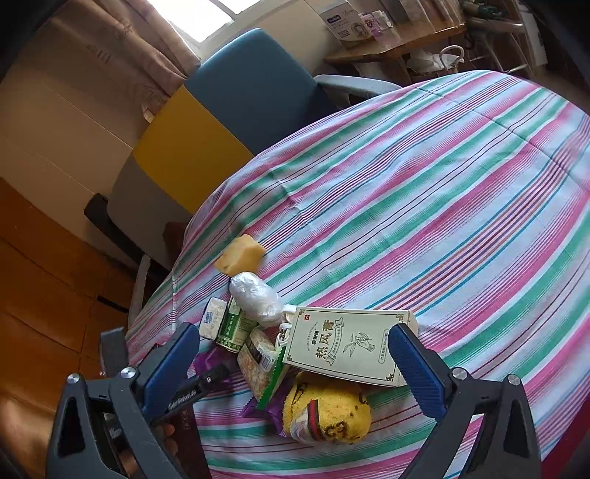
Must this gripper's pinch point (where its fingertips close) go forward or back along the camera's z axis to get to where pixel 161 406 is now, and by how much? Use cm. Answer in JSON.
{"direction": "back", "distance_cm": 6.7}

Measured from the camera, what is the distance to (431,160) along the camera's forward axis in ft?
0.725

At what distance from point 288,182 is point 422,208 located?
0.215 m

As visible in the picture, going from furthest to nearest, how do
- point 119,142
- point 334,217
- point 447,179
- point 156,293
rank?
point 119,142 → point 156,293 → point 334,217 → point 447,179

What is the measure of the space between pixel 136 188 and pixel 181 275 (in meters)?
0.653

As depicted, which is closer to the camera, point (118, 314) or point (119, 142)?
point (119, 142)

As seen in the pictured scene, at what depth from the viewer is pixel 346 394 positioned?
0.135 metres

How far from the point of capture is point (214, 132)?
71.3cm

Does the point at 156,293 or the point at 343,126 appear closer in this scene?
the point at 343,126

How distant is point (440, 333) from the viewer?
146mm

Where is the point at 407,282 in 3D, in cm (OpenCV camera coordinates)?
(10.2, 2.2, 18.5)

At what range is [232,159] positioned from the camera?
2.573 ft

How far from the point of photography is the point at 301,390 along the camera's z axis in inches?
6.26

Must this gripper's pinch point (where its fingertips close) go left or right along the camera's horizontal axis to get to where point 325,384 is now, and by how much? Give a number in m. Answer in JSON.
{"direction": "right", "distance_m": 0.023}

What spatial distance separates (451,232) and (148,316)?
0.683 meters

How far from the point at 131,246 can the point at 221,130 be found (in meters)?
0.808

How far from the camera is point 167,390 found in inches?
2.74

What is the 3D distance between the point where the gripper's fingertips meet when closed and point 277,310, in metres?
0.101

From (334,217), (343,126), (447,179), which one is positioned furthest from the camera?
(343,126)

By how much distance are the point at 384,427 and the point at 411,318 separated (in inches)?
3.78

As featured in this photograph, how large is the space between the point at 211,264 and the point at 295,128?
610 millimetres

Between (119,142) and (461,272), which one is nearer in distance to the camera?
(461,272)

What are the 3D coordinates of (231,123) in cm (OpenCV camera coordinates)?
(-22.8, -49.0, 70.3)

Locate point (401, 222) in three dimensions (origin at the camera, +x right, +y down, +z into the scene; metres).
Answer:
(0.112, -0.037, 0.217)

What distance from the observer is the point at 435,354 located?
0.075 meters

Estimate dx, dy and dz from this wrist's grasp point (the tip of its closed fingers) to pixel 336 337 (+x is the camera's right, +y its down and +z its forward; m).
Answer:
(0.029, 0.019, 0.021)

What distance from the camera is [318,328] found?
0.533ft
